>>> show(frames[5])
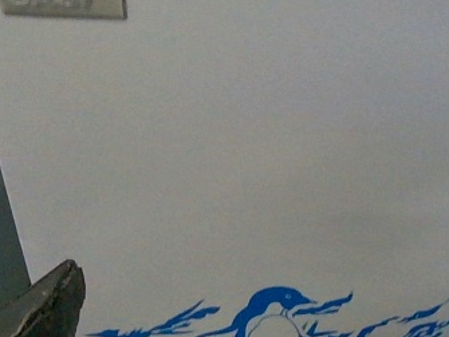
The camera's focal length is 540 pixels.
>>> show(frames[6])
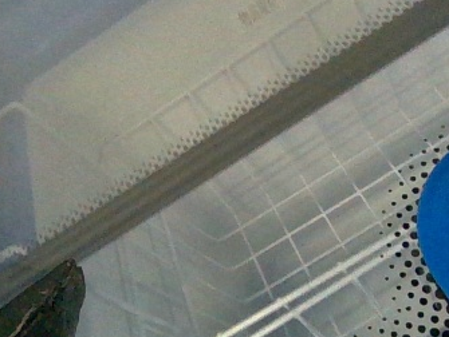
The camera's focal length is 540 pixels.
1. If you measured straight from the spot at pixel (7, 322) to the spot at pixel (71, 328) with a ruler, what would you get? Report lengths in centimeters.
1.8 centimeters
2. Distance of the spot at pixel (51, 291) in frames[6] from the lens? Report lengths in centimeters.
8.8 centimeters
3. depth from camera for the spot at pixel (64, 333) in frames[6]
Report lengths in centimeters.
9.3 centimeters
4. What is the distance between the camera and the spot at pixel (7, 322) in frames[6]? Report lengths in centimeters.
8.0 centimeters
